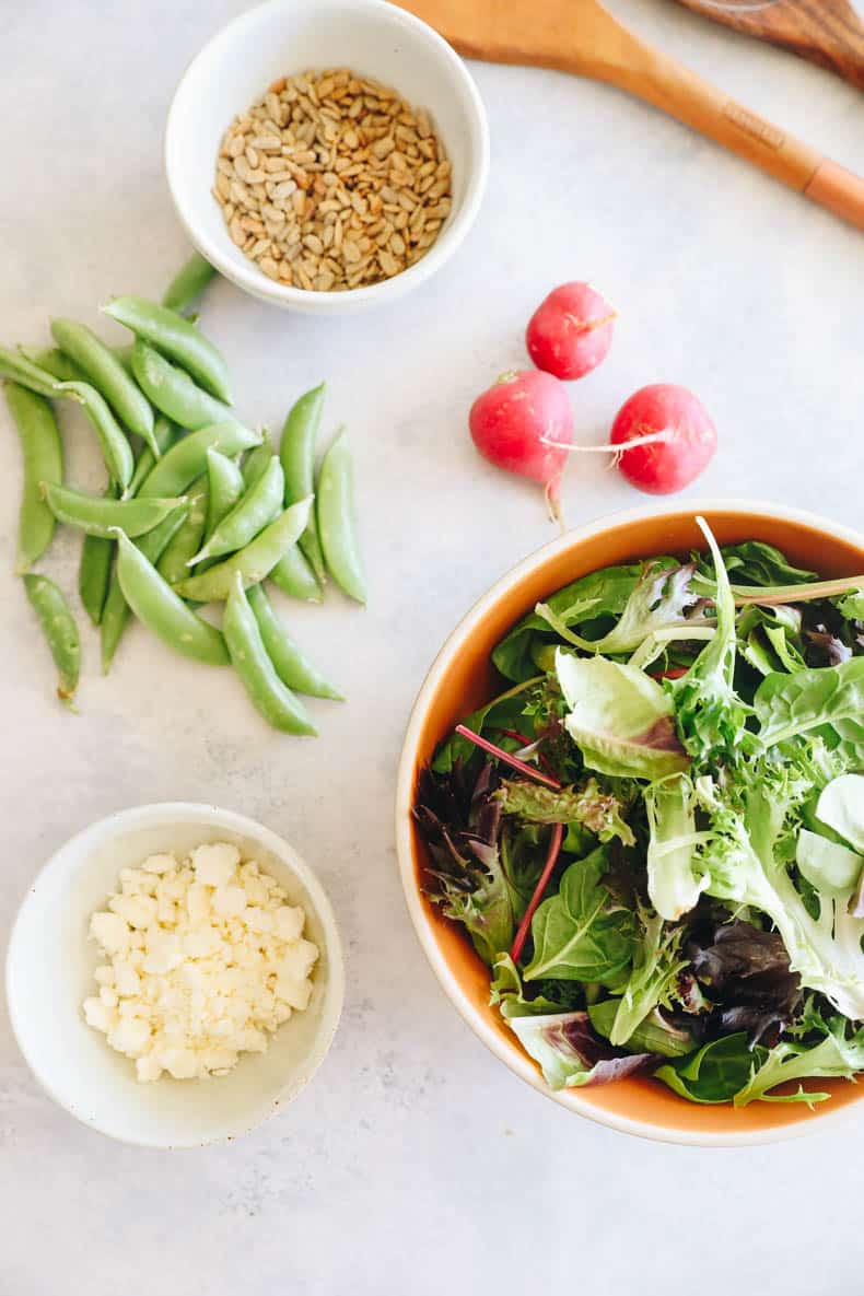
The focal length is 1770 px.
### What is the Euclidean distance between the red radish located at (525, 428) and the crumbled cheese located at (197, 961), in meters? Roughly is fine.
0.22

### What is the Euclidean distance between the green pea pod located at (304, 466) and the spinach leaf located at (569, 614), in meters? Roughly is fine.
0.13

### What is the Euclidean distance between the small white bowl located at (74, 964) and pixel (231, 784), in meters? Roughly is fine.
0.09

### What is the Euclidean distance between pixel (232, 348) and pixel (809, 1052), in meters? Roughly is fine.
0.33

### How far from the camera would you say the red radish located at (525, 428) is, in meters? Roughly is fine.
0.64

